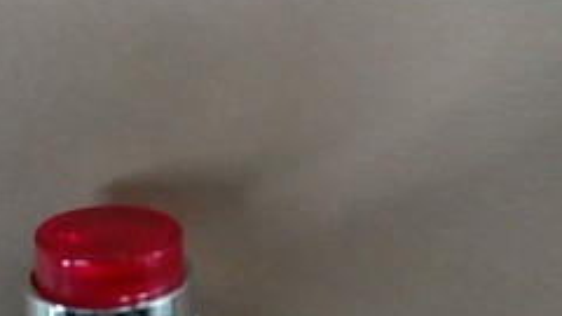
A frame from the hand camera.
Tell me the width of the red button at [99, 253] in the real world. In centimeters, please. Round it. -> About 2 centimeters
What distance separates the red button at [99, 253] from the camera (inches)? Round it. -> About 5 inches
